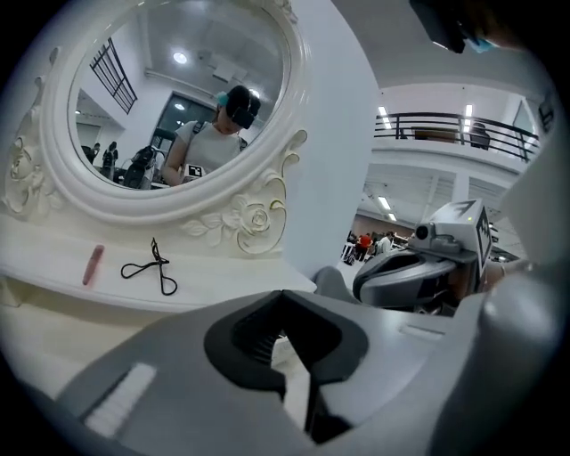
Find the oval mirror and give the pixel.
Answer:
[168, 98]

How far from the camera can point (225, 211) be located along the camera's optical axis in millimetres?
241

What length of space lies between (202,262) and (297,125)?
0.342 m

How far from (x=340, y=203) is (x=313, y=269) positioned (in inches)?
11.98

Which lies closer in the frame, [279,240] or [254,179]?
[254,179]

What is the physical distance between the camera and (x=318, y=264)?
564 millimetres

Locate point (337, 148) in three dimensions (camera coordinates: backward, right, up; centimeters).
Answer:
(-42.4, 19.9, 28.0)

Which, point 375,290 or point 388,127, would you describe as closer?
point 375,290

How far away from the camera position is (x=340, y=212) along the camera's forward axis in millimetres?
558

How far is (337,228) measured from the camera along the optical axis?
0.585m

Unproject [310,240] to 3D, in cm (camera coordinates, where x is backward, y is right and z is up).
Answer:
(-47.6, 10.0, -5.4)

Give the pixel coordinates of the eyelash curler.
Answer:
[158,261]

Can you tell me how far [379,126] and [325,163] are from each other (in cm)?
365.1

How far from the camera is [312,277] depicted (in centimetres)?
56.3

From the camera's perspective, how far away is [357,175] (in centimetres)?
57.3

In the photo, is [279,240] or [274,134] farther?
[279,240]

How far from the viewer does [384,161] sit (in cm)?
221.1

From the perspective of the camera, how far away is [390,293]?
3.40 inches

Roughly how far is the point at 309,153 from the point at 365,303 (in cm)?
37.6
